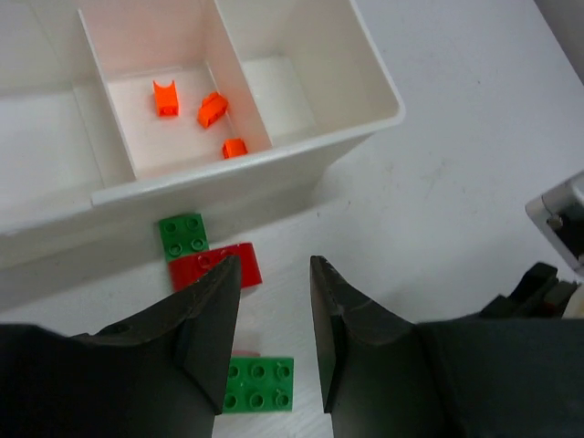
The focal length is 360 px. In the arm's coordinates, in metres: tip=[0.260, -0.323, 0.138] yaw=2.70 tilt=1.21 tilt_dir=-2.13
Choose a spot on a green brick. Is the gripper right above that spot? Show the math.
Green brick: at (183, 234)
Spot straight below the gripper: (235, 294)
Offset right in the image: about -0.041 m
Offset up in the image: about 0.042 m
Image right, in the arm's axes = (cos(yaw), sin(yaw)) = (cos(2.70), sin(2.70)) = (-0.904, 0.427)
Image up, in the arm's axes = (-sin(yaw), cos(yaw)) = (-0.427, -0.904)
Move = offset right * image right + offset up * image up = -0.041 * (-0.904, 0.427) + 0.042 * (-0.427, -0.904) = (0.019, -0.055) m
Target = tip + move = (0.260, -0.323) + (0.019, -0.055) = (0.279, -0.378) m
Length of the move = sqrt(0.019^2 + (-0.055)^2) = 0.058 m
Lined up (within 0.02 m)? 0.058 >= 0.02, so no
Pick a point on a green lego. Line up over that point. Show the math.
Green lego: at (260, 382)
Spot straight below the gripper: (235, 294)
Offset right in the image: about 0.010 m
Offset up in the image: about -0.057 m
Image right, in the arm's axes = (cos(yaw), sin(yaw)) = (cos(2.70), sin(2.70)) = (-0.904, 0.427)
Image up, in the arm's axes = (-sin(yaw), cos(yaw)) = (-0.427, -0.904)
Move = offset right * image right + offset up * image up = 0.010 * (-0.904, 0.427) + (-0.057) * (-0.427, -0.904) = (0.015, 0.056) m
Target = tip + move = (0.260, -0.323) + (0.015, 0.056) = (0.275, -0.267) m
Length of the move = sqrt(0.015^2 + 0.056^2) = 0.058 m
Lined up before the move (within 0.02 m)? 0.058 >= 0.02, so no
